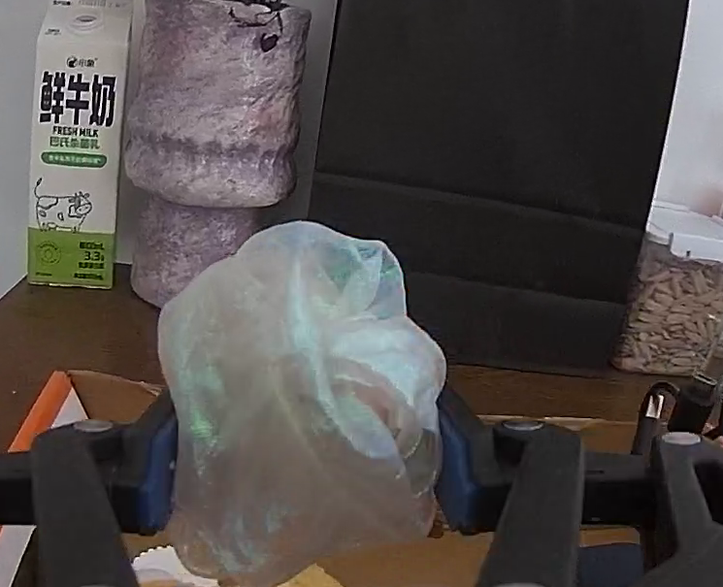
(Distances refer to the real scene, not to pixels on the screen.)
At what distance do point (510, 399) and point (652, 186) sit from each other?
18.7cm

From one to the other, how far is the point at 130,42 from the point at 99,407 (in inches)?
12.33

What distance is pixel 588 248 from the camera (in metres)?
0.526

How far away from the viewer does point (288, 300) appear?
0.120 m

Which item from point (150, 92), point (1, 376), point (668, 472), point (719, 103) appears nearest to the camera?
point (668, 472)

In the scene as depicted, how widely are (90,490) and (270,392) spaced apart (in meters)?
0.038

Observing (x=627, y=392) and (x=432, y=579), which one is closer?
(x=432, y=579)

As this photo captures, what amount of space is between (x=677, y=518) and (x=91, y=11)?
53.8 cm

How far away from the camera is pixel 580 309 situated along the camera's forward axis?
54.3 centimetres

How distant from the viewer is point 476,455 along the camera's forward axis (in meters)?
0.107

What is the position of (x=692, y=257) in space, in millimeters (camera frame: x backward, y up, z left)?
(-528, 23, -260)

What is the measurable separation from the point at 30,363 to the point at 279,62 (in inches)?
10.57

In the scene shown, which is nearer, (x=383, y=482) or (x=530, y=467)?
(x=530, y=467)

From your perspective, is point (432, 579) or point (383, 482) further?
point (432, 579)

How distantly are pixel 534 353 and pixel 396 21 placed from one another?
10.70 inches

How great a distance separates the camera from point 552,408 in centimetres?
51.2

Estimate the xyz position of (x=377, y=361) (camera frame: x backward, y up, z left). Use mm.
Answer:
(-117, -11, -3)

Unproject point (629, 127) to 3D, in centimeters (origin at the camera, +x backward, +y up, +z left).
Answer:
(-49.2, 11.6, -19.6)

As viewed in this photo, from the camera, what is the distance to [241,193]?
50.7 centimetres

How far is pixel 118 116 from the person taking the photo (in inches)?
20.23

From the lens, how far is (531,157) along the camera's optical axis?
0.508 m

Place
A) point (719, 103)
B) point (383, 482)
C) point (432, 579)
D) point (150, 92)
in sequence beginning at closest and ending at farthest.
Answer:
point (383, 482), point (432, 579), point (150, 92), point (719, 103)

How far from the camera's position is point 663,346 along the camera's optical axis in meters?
0.568
